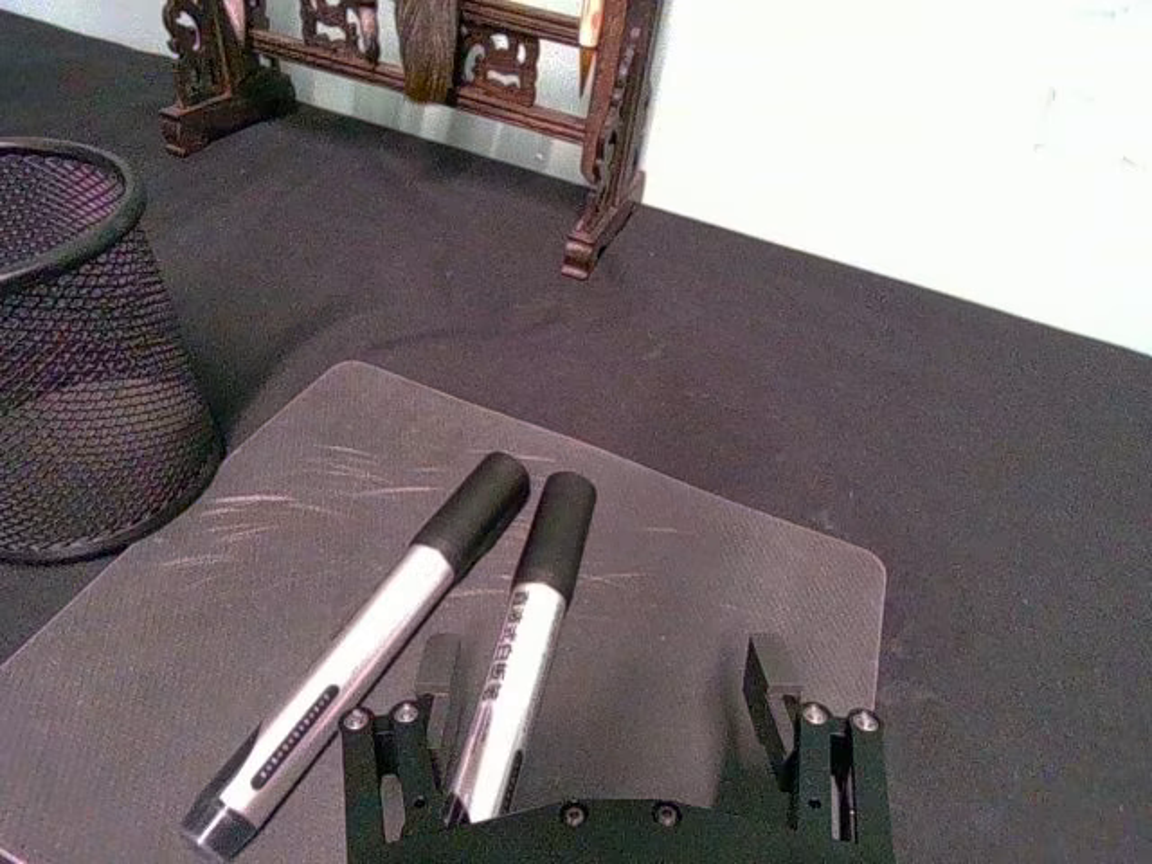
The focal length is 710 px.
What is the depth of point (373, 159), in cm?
43.4
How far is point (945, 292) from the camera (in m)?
0.394
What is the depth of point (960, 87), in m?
0.333
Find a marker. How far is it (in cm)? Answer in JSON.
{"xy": [258, 778], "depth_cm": 16.7}
